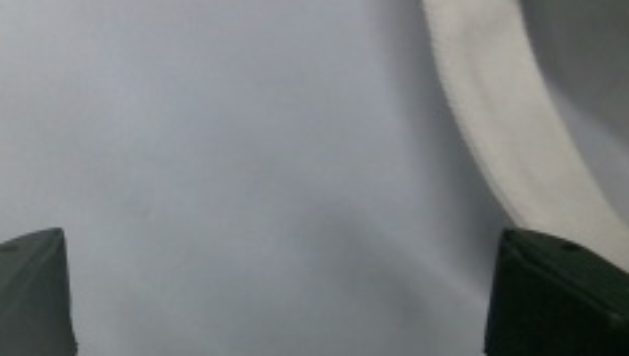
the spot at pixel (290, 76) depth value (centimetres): 14.7
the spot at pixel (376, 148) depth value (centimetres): 14.9
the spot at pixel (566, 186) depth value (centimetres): 13.3
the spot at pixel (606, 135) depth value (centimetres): 15.4
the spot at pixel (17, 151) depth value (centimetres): 14.3
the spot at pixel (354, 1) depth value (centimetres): 14.8
